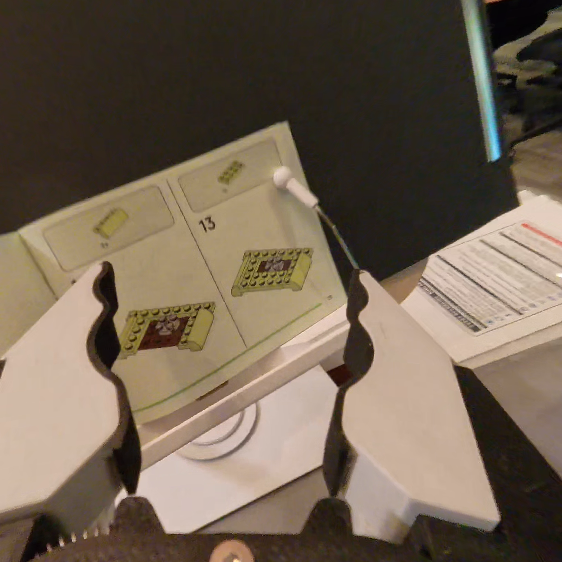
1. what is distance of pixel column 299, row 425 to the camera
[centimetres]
31.7 centimetres, roughly.
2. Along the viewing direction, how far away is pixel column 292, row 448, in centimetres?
30.1 centimetres, roughly.
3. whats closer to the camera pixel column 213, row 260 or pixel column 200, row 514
It's pixel column 213, row 260.
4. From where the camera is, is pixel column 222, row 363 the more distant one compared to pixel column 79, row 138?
yep
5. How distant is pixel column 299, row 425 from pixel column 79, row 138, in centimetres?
That's roughly 26.2 centimetres.
